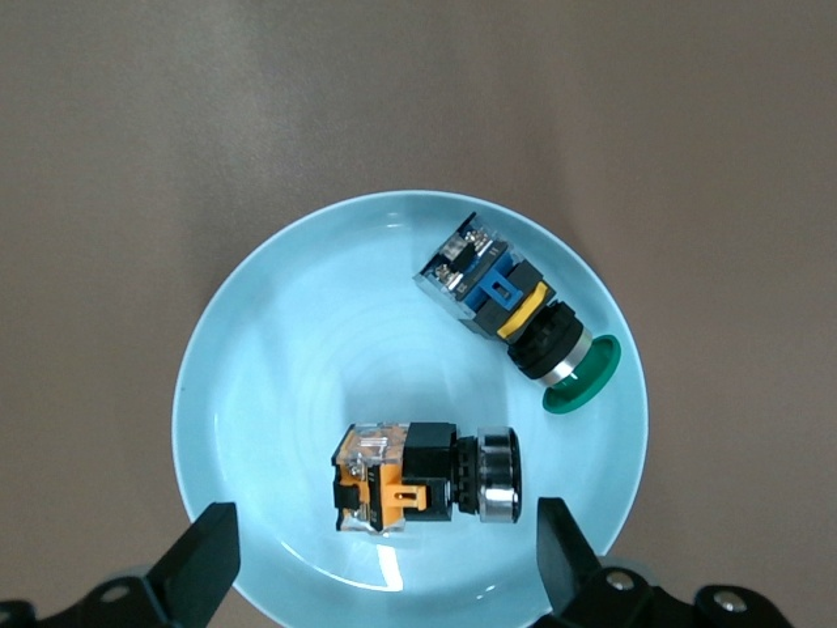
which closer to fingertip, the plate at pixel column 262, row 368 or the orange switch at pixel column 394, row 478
orange switch
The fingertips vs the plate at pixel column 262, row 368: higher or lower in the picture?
lower
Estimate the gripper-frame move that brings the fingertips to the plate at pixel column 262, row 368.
5.5 cm left, 3.8 cm up, 4.6 cm forward
